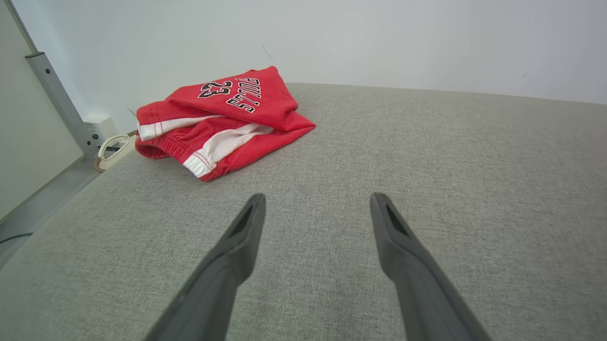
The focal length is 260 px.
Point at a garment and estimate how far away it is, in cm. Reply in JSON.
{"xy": [227, 119], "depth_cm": 24.1}
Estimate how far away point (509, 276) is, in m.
0.16
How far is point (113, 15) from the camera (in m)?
0.56
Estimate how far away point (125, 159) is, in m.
0.28
